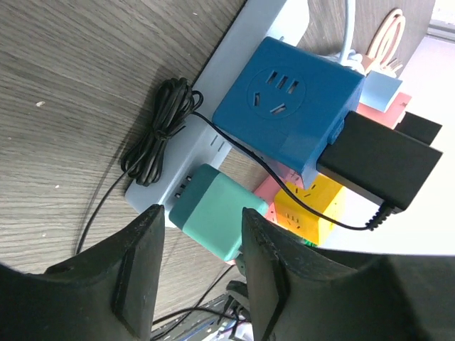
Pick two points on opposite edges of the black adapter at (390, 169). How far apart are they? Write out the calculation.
Physical size ≈ 4.5 cm
Endpoints: (339, 135), (419, 188)
Size in pixels = √((419 - 339)² + (188 - 135)²) = 96 px
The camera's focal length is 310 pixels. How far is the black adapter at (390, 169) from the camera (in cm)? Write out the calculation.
Distance = focal length × physical size / size in pixels = 310 × 4.5 / 96 = 14.5 cm
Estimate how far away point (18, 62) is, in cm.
11.3
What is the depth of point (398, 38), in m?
0.501
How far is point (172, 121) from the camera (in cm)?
17.6
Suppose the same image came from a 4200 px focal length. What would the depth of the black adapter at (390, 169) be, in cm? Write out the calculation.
Distance = focal length × physical size / size in pixels = 4200 × 4.5 / 96 = 196.9 cm
